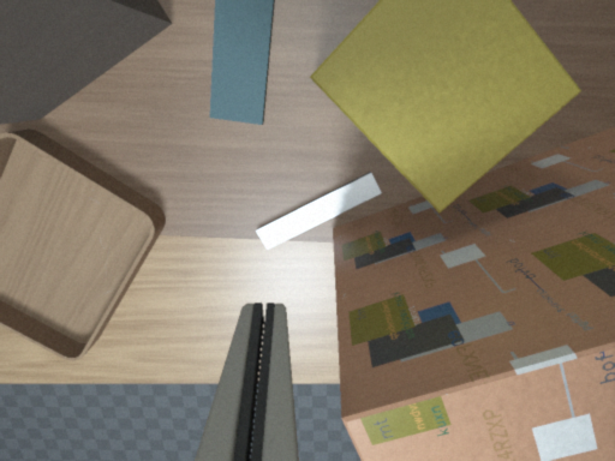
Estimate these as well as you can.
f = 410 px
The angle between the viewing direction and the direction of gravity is 20°.
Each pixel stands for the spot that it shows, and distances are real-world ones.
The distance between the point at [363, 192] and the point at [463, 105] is 8.2 cm.
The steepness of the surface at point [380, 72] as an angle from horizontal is 0°.
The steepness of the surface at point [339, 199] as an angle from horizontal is 0°.
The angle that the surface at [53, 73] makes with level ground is 90°.
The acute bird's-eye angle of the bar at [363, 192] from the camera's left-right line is 28°.
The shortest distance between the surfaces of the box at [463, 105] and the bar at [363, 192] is 1.2 cm.
